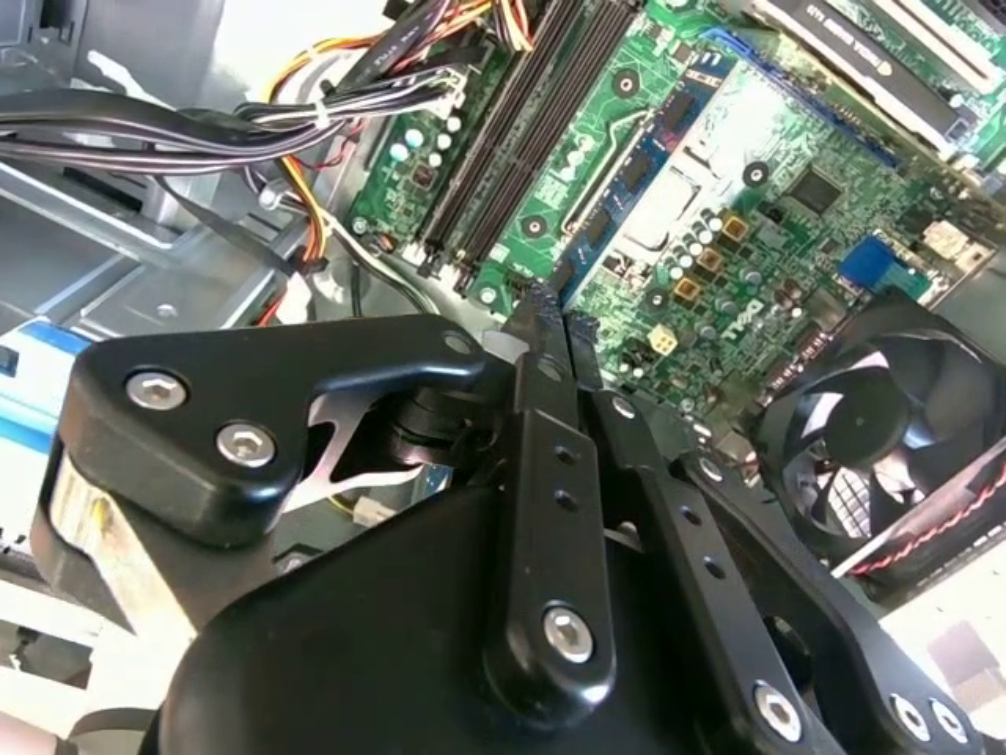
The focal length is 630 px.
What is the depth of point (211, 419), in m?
0.074
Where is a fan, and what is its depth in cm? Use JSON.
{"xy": [881, 425], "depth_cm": 23.5}
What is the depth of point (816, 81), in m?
0.216
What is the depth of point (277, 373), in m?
0.086
